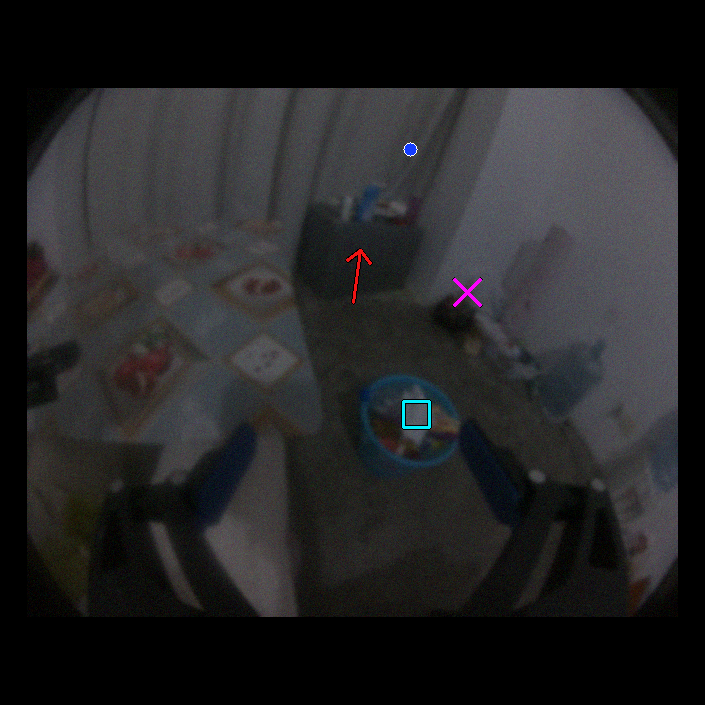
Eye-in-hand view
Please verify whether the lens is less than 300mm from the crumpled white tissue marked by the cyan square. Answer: no
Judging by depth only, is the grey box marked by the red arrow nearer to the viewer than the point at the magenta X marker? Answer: yes
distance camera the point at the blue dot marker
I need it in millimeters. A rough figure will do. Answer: 1033
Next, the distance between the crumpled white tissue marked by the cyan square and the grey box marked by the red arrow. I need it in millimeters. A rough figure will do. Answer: 844
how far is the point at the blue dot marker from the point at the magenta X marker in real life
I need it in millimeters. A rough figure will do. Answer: 928
